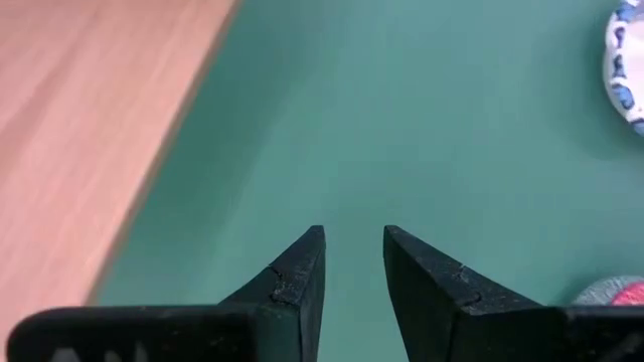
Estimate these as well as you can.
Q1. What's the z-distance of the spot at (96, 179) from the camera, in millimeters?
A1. Estimated at 147 mm.

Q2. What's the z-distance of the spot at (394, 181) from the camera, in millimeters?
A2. Estimated at 321 mm.

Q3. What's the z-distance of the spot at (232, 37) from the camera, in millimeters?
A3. Estimated at 310 mm.

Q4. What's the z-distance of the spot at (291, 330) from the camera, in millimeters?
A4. Estimated at 52 mm.

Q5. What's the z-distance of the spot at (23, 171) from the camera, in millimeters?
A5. Estimated at 144 mm.

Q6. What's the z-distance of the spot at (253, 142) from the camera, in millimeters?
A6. Estimated at 306 mm.

